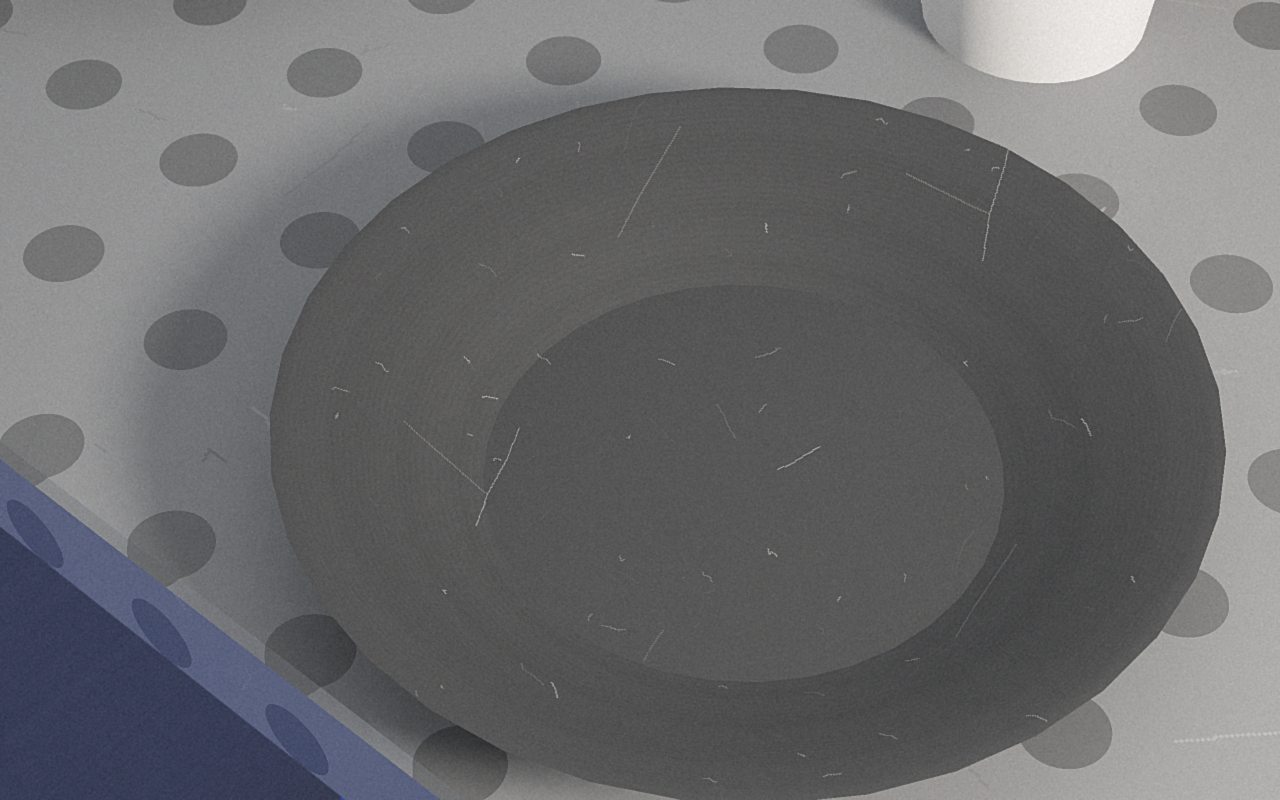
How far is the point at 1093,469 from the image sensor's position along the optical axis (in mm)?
458

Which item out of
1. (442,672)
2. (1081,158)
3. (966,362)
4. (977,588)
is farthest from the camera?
(1081,158)

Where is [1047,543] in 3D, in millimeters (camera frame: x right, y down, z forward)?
(71, 25, 451)

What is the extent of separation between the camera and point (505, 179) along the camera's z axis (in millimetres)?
498

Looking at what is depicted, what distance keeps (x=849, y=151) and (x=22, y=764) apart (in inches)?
31.87

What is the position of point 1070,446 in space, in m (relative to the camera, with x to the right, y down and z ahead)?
(0.077, 0.008, 0.464)

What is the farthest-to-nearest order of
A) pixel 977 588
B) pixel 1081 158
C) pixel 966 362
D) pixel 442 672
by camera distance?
pixel 1081 158, pixel 966 362, pixel 977 588, pixel 442 672

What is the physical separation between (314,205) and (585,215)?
59 millimetres

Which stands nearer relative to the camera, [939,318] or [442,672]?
[442,672]

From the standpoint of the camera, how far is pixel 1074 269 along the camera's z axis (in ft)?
1.58

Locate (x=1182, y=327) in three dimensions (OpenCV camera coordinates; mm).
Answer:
(98, -13, 466)

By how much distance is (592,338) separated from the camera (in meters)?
0.49

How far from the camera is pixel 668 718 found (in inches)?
16.68

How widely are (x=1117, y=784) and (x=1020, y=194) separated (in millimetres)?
122

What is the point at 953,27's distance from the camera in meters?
0.54

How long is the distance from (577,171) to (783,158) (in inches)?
1.59

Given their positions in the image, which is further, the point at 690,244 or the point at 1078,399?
the point at 690,244

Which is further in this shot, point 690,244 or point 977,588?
point 690,244

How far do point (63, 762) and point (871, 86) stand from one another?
80.1 cm

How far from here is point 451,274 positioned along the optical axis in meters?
0.49

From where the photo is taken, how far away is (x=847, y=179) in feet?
1.65

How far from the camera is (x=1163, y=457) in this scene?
1.479 feet

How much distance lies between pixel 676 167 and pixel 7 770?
2.595ft
